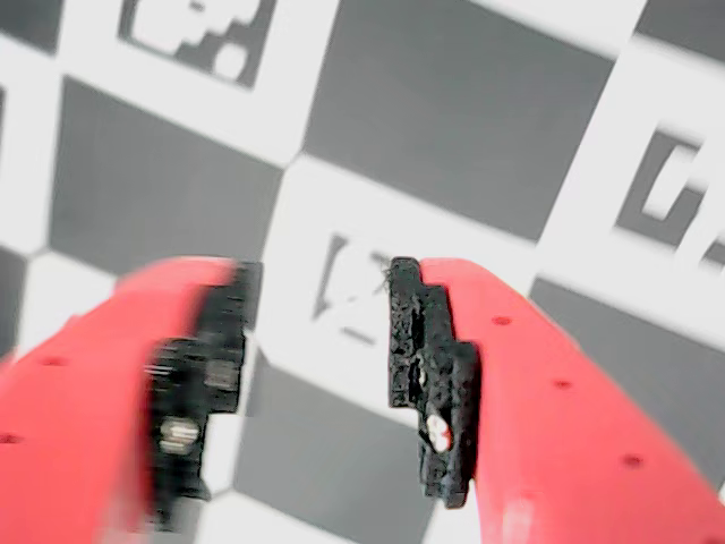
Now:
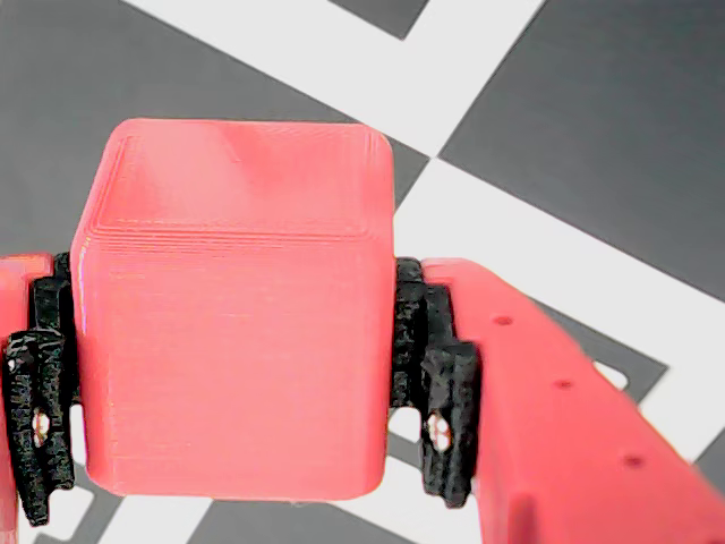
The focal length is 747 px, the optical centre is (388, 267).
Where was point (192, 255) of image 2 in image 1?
out of view
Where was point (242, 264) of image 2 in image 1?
out of view
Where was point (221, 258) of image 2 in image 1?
out of view
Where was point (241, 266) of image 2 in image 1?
out of view
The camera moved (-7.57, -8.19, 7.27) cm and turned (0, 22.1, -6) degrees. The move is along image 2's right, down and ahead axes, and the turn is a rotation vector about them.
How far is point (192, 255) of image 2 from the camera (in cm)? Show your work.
In image 1: out of view, so can't triangulate
Estimated depth ≈ 8.8 cm
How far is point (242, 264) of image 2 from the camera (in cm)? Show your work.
In image 1: out of view, so can't triangulate
Estimated depth ≈ 8.9 cm
